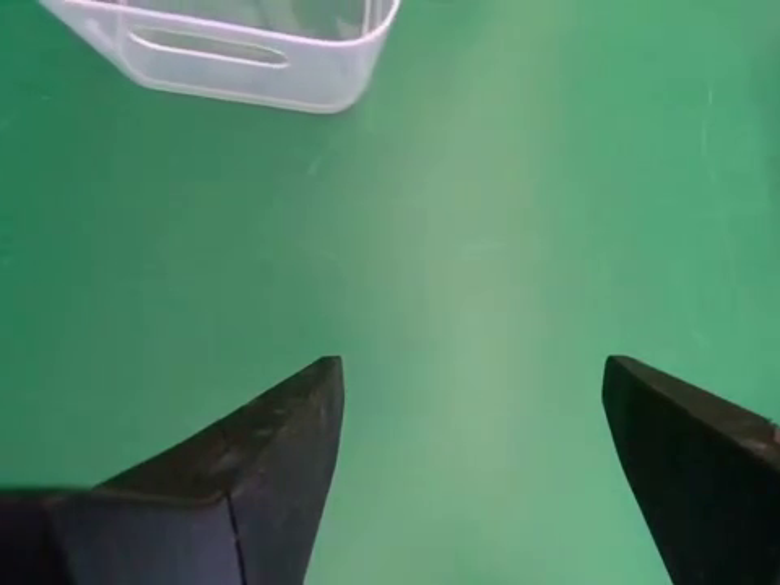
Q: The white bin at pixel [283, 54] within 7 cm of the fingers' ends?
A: No
